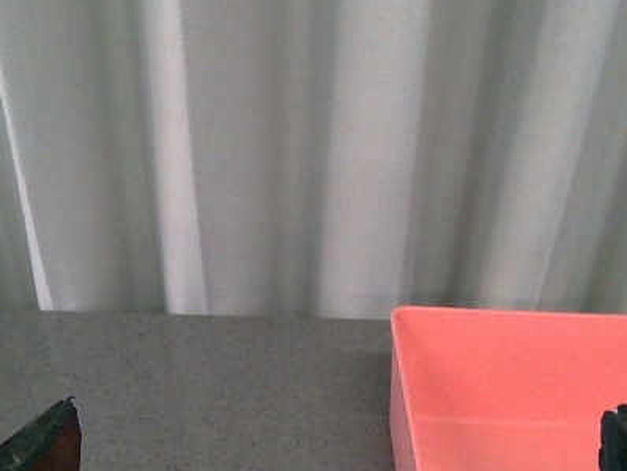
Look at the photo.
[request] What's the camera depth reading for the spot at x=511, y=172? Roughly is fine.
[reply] 604 millimeters
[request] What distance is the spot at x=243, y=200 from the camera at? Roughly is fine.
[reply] 616 millimeters
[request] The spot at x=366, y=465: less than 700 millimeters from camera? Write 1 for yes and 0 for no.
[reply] 1
